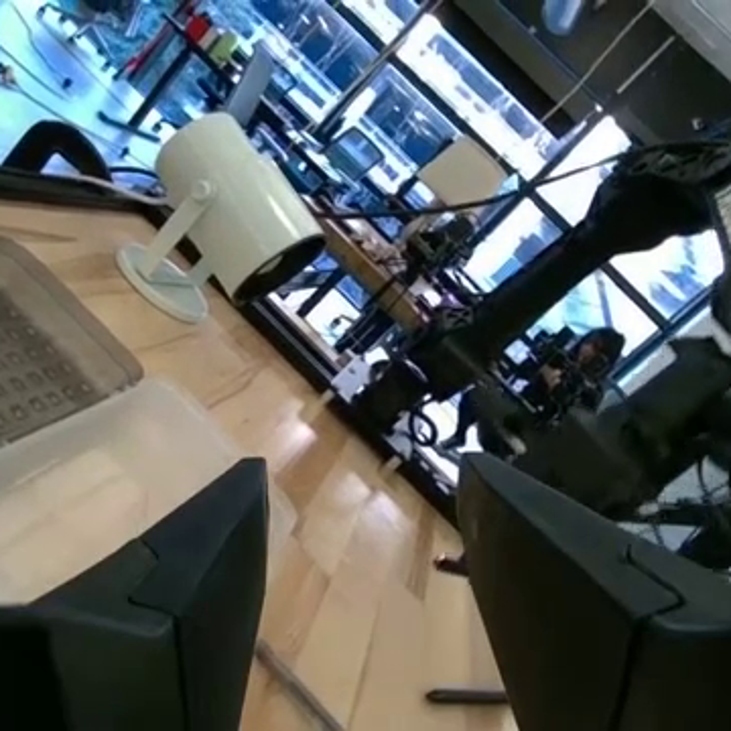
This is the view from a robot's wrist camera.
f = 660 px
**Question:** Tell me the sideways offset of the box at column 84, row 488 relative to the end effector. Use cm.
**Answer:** left: 13.2 cm

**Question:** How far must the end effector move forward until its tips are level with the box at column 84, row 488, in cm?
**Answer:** 21.2 cm

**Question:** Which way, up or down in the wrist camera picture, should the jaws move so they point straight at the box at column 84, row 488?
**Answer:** down

